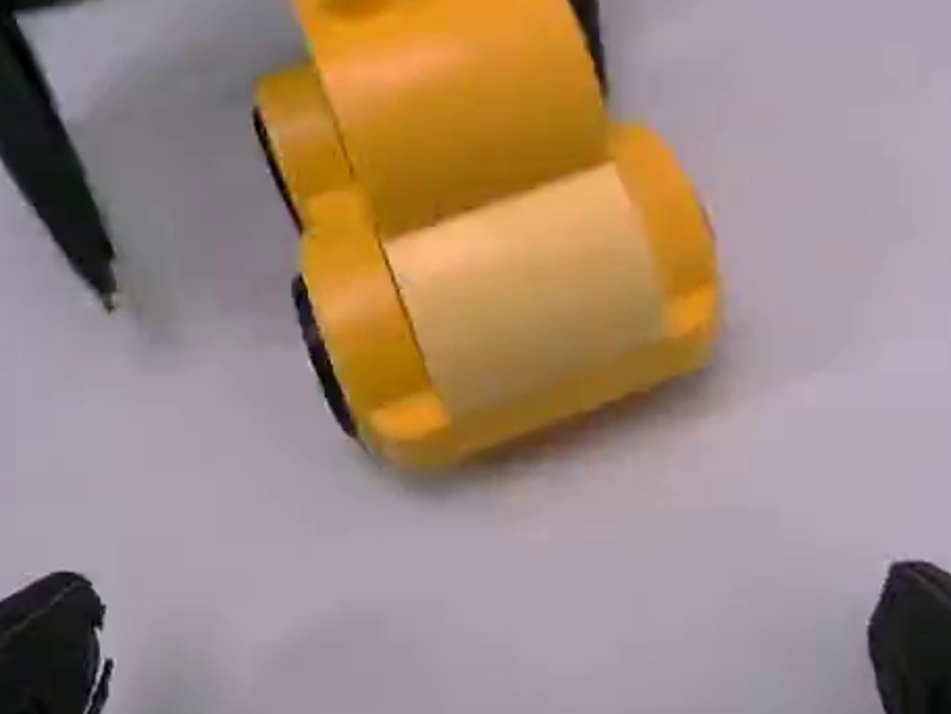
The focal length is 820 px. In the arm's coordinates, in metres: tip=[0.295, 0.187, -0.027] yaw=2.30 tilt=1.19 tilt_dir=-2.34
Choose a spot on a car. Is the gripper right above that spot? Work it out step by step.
Car: at (465, 119)
Where the gripper would land: (514, 665)
Error right in the image ≈ 0.003 m
Error up in the image ≈ 0.050 m
Image right, in the arm's axes = (cos(yaw), sin(yaw)) = (cos(2.30), sin(2.30)) = (-0.666, 0.746)
Image up, in the arm's axes = (-sin(yaw), cos(yaw)) = (-0.746, -0.666)
Move = error right × image right + error up × image up = 0.003 × (-0.666, 0.746) + 0.050 × (-0.746, -0.666) = (-0.039, -0.031) m
New position = tip + move = (0.295, 0.187) + (-0.039, -0.031) = (0.256, 0.156) m
Distance to move = √((-0.039)² + (-0.031)²) = 0.050 m
Lined up (within 0.02 m)? 0.050 ≥ 0.02, so no
